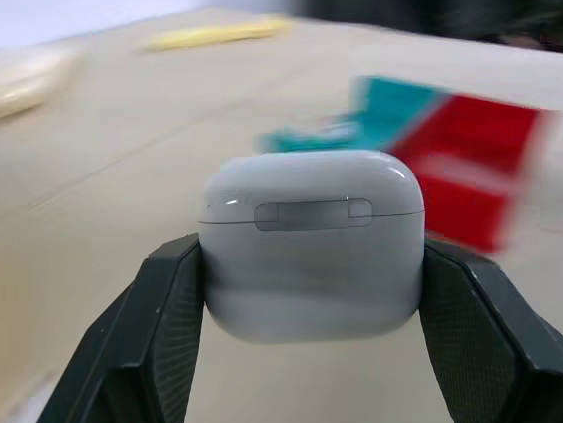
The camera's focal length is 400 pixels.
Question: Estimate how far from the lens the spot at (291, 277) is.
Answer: About 85 millimeters from the camera.

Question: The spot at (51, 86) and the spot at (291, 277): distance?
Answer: About 414 millimeters, straight-line.

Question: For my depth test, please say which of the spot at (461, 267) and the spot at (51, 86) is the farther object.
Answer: My answer is the spot at (51, 86).

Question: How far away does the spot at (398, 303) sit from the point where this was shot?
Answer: Looks like 85 millimeters.

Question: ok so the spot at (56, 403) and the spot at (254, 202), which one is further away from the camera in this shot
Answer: The more distant is the spot at (254, 202).

